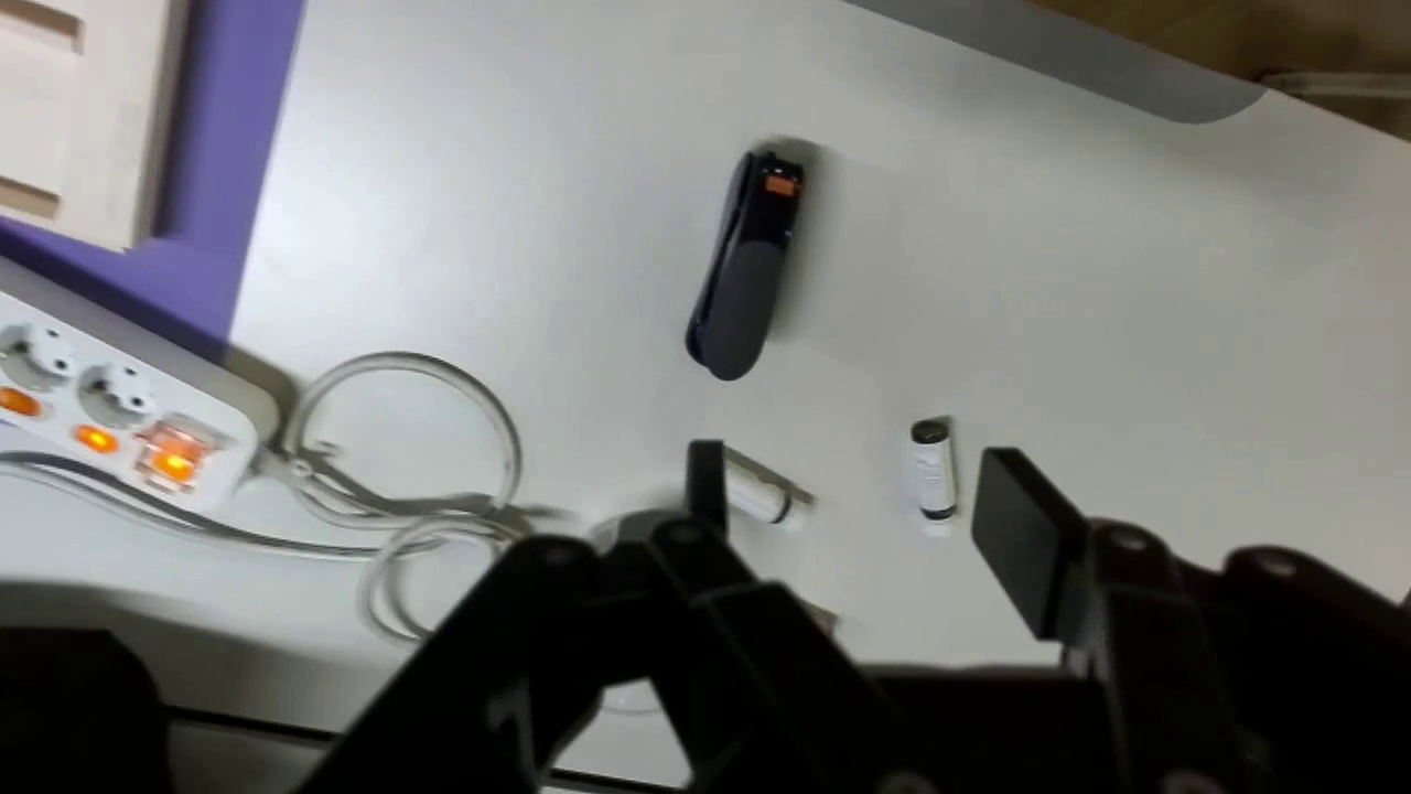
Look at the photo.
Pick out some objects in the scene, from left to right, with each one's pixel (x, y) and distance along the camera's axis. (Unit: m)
1. white wooden frame: [86, 86]; 0.409 m
2. white power strip: [116, 397]; 0.458 m
3. purple mat: [182, 285]; 0.466 m
4. black stapler: [730, 323]; 0.453 m
5. white battery: [933, 478]; 0.546 m

